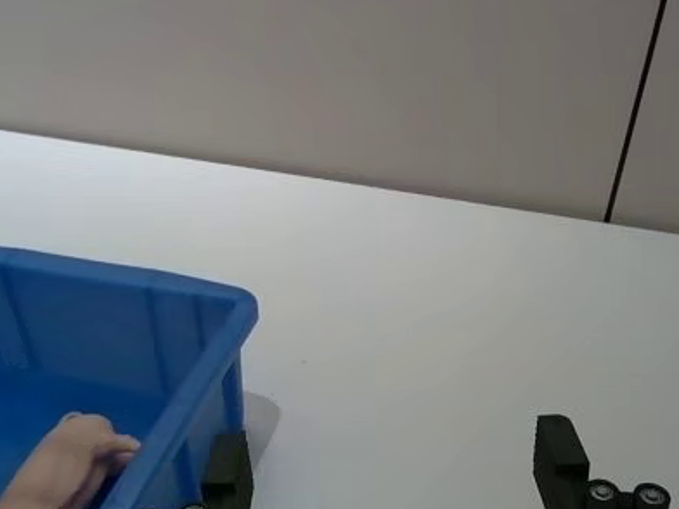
From this vantage point, how far off is the box located at (194, 312)? 31.2 cm
Distance of the box located at (194, 312) relative to the spot at (361, 108)? 26.9 cm
For the spot at (307, 302) and the spot at (99, 101), whose distance to the camera is larger? The spot at (99, 101)
I'd like the distance from the camera to the spot at (646, 9). 43.5 cm
